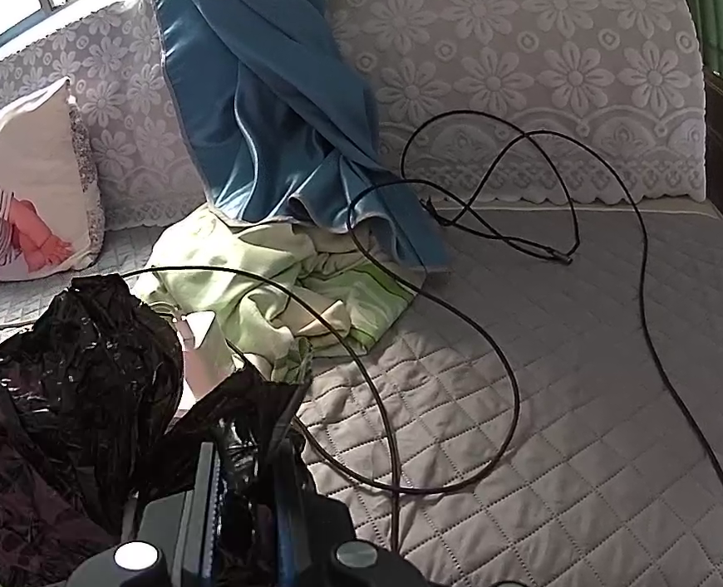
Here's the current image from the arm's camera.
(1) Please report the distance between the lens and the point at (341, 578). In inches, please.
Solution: The point at (341, 578) sits about 2.9 in away.
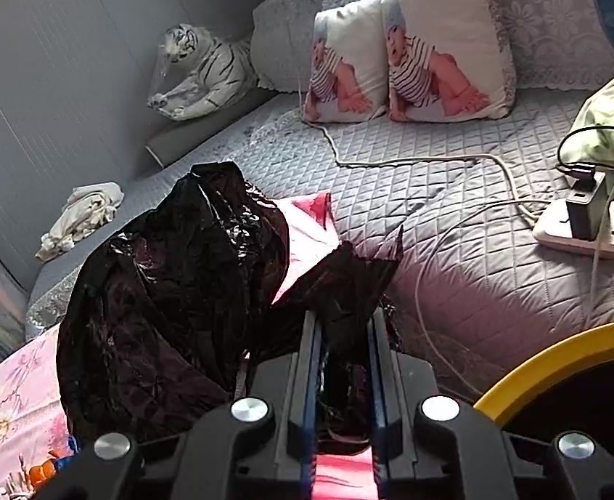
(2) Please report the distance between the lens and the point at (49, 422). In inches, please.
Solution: The point at (49, 422) sits about 19.2 in away.
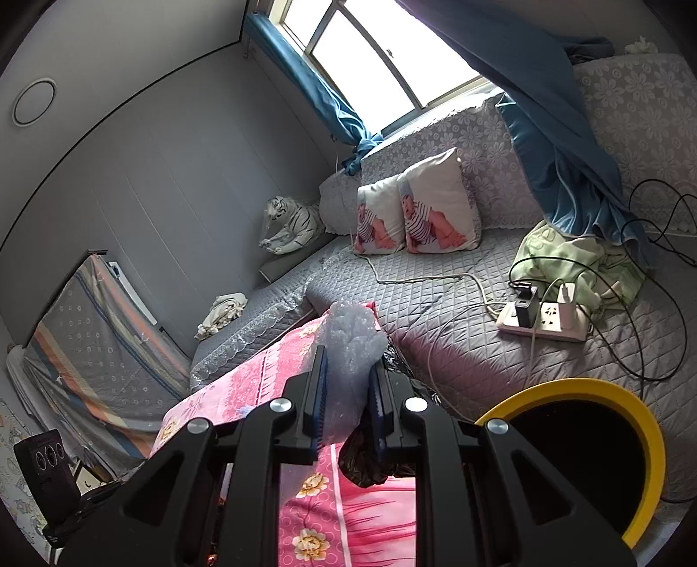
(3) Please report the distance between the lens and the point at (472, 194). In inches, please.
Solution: The point at (472, 194) sits about 34.7 in away.
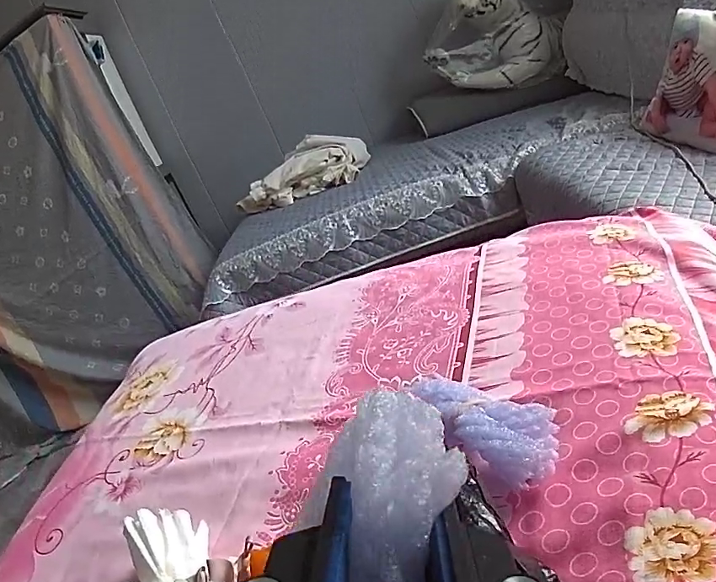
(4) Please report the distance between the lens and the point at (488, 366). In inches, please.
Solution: The point at (488, 366) sits about 14.7 in away.
